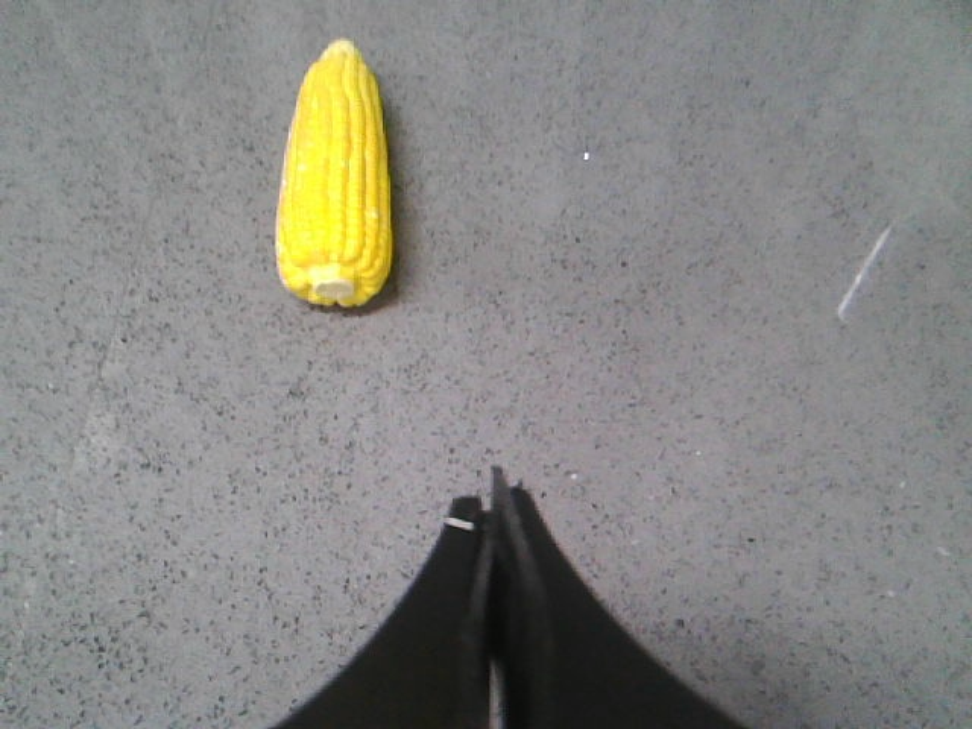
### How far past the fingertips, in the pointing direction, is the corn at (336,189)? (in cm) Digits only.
23.7

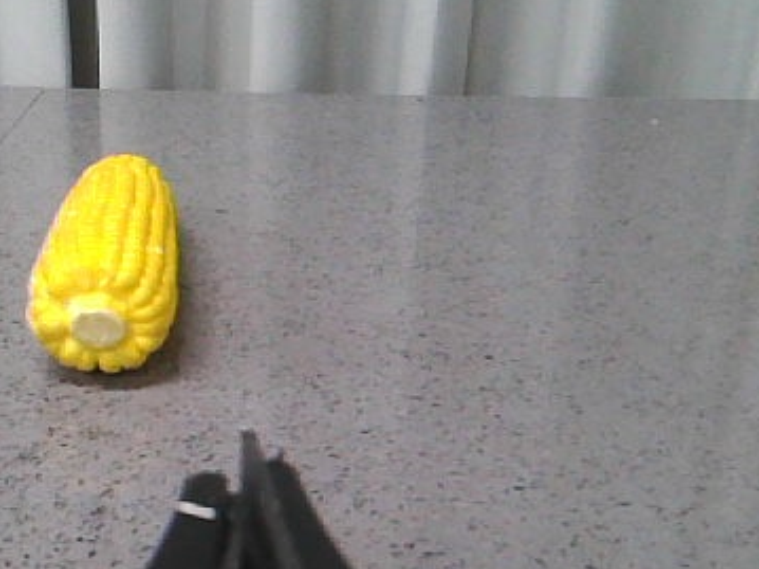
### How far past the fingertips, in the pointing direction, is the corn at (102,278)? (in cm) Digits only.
21.7

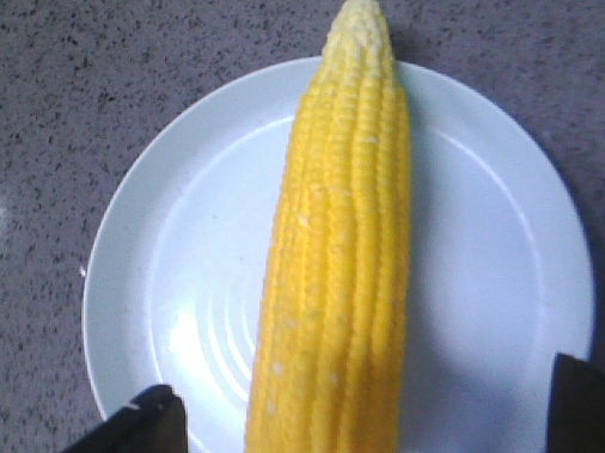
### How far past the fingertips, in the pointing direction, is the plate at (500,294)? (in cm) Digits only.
10.2

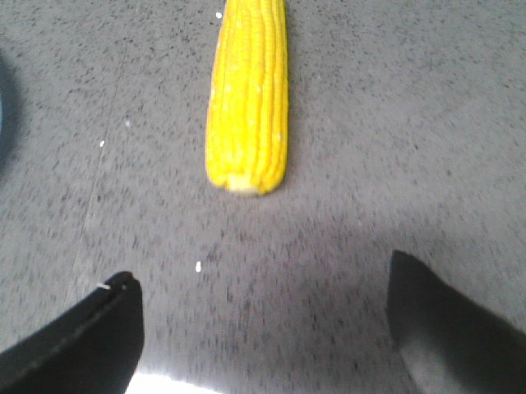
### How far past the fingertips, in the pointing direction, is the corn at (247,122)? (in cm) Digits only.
13.8

